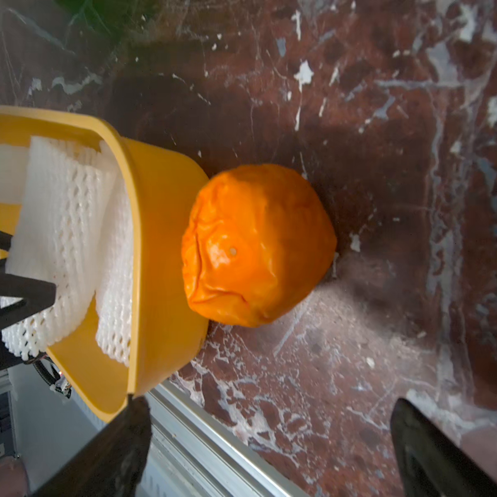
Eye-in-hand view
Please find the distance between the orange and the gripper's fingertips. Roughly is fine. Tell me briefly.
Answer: Around 2 inches, I'd say.
